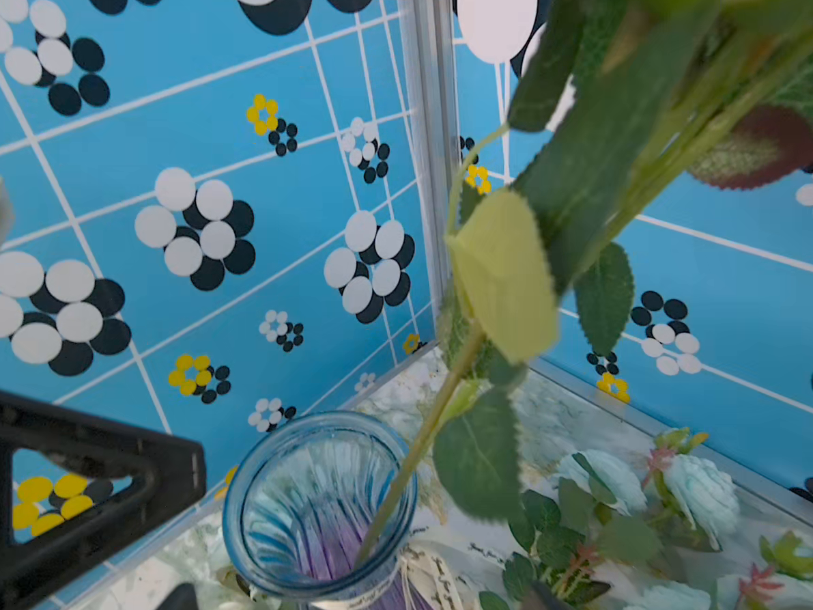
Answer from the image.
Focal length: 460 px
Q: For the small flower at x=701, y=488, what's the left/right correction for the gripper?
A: 27.4 cm to the right
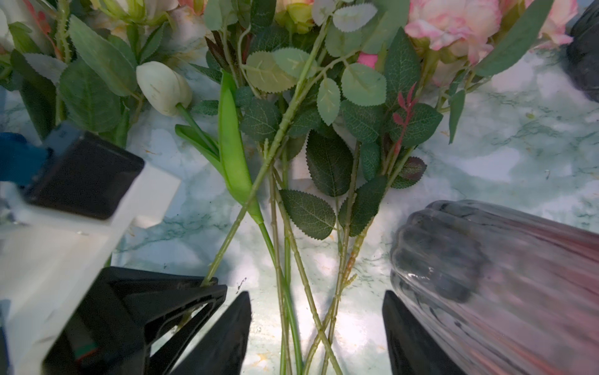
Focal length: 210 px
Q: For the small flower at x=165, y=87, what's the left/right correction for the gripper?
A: 12.7 cm to the left
